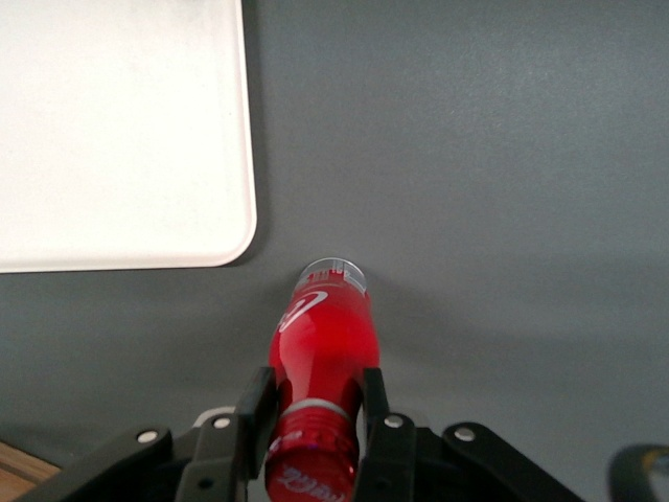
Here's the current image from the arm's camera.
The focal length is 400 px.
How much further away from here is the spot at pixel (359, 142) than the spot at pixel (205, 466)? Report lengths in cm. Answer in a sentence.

Depth-wise, the spot at pixel (359, 142) exceeds the spot at pixel (205, 466) by 18.8cm.

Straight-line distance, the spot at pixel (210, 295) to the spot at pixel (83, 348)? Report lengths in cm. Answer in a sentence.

Taking depth into account, the spot at pixel (210, 295) and the spot at pixel (83, 348) are 10.7cm apart.

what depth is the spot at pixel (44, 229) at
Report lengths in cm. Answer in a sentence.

The spot at pixel (44, 229) is at a depth of 28.2cm.

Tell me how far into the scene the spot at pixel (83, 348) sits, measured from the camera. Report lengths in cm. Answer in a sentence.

The estimated depth of the spot at pixel (83, 348) from the camera is 29.8cm.

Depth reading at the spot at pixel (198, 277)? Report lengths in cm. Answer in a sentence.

Looking through the camera, the spot at pixel (198, 277) is about 28.8cm away.

